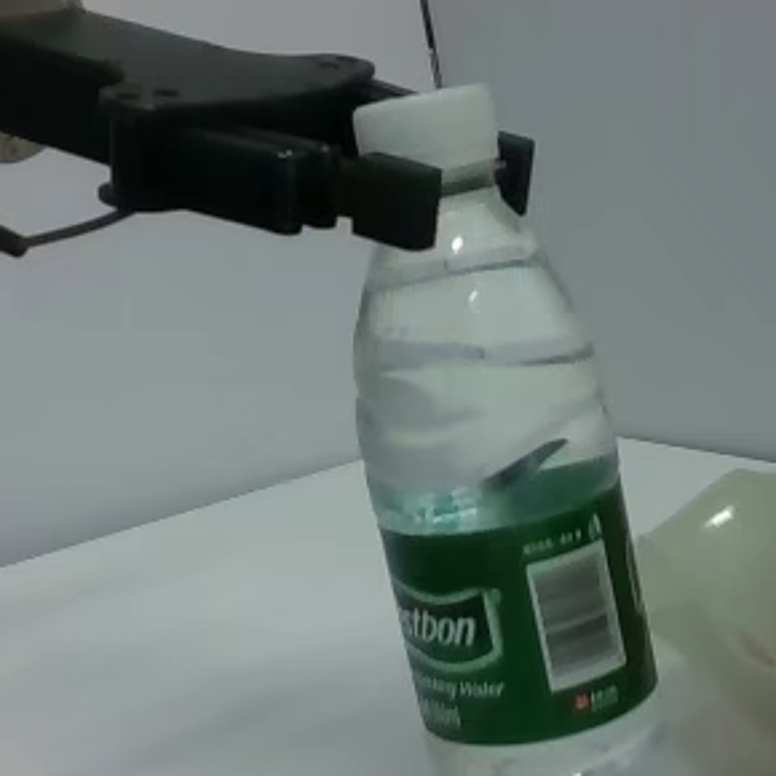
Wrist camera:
<question>If each had a box made to fit it snugly and you swapped their boxes, which would rattle around loosely, the cap at (448,127) or the bottle at (491,448)?
A. the bottle
B. the cap</question>
<answer>B</answer>
<question>Should the robot plan a narrower path for the cap at (448,127) than for the bottle at (491,448)?
A. no
B. yes</question>
<answer>B</answer>
<question>If this photo were flipped upside down, would the bottle at (491,448) appear below the cap at (448,127)?
A. no
B. yes</question>
<answer>A</answer>
